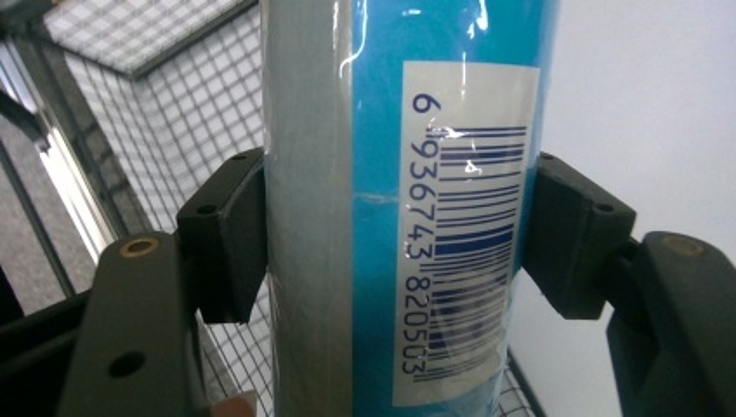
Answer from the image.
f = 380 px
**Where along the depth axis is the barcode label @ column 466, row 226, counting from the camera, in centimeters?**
8 centimeters

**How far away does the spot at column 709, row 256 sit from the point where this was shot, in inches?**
3 inches

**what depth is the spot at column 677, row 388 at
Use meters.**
0.06 meters

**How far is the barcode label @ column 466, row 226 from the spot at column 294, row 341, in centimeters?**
5 centimeters

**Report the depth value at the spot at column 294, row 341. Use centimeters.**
9 centimeters

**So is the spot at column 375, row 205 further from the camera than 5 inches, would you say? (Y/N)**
N

